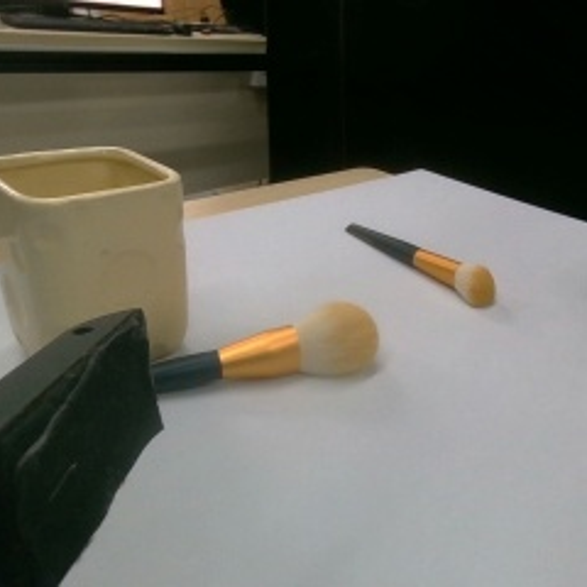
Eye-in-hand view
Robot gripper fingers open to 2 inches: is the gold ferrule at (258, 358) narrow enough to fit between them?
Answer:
Yes.
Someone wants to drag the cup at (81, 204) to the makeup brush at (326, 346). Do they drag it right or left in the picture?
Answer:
right
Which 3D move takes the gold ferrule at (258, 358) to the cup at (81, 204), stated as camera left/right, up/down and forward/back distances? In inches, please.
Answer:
2.7 left, 3.0 up, 2.4 back
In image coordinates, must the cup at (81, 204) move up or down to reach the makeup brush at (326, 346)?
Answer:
down
